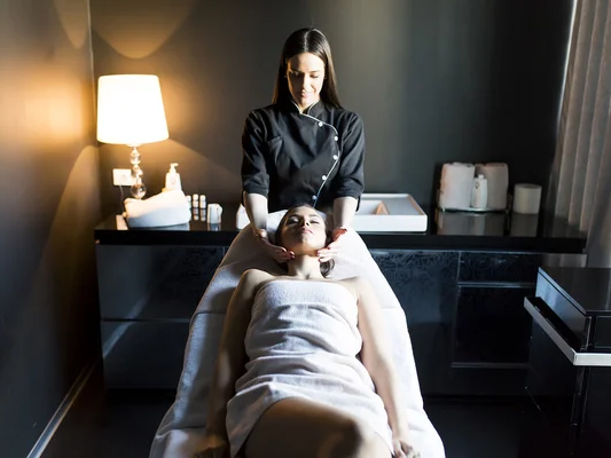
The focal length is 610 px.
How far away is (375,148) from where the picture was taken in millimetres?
2836

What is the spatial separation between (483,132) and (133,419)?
1.96 m

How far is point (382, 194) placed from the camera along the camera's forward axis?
2.85m

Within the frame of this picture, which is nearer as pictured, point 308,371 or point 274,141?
point 308,371

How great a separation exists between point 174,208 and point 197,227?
118 mm

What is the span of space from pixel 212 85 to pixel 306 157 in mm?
1007

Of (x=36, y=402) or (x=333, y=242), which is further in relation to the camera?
(x=36, y=402)

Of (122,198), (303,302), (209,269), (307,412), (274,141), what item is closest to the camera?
(307,412)

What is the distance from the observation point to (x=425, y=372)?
2547 millimetres

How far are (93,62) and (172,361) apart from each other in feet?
4.49

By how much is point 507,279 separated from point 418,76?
39.2 inches

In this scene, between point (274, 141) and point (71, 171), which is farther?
point (71, 171)

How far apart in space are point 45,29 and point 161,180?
87cm

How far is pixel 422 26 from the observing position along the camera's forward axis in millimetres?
2703

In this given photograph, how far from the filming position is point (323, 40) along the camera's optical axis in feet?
6.03

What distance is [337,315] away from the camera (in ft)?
5.04

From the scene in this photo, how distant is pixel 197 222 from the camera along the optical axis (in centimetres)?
254

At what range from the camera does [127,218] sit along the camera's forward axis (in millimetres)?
2443

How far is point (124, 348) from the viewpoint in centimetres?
252

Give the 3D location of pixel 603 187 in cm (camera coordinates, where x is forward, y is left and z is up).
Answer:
(226, -110, 15)

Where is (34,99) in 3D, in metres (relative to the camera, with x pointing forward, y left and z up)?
(2.12, 0.94, 0.45)

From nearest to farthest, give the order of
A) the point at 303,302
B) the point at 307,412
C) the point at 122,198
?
the point at 307,412 < the point at 303,302 < the point at 122,198

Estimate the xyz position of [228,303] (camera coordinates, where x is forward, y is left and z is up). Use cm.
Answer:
(167, 21, -20)
